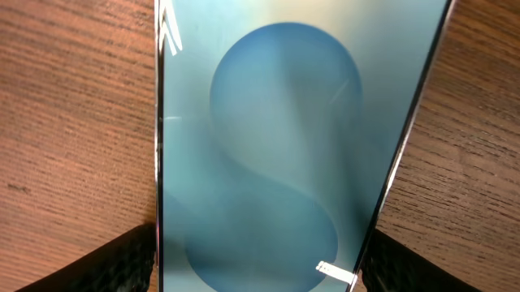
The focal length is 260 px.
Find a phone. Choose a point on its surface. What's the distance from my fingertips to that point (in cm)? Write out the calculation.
Where the fingertips would meet: pixel (258, 239), depth ≈ 9.5 cm
Phone: pixel (291, 75), depth ≈ 7.2 cm
Forward = object depth - fingertip depth = 7.2 - 9.5 = -2.3 cm
Right of the fingertips ≈ 0.9 cm
Down from the fingertips ≈ -5.3 cm
Distance = √(forward² + right² + down²) = √((-2.3)² + 0.9² + (-5.3)²) = 5.8 cm
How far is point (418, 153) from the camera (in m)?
0.082
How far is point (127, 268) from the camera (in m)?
0.079
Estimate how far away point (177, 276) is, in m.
0.099
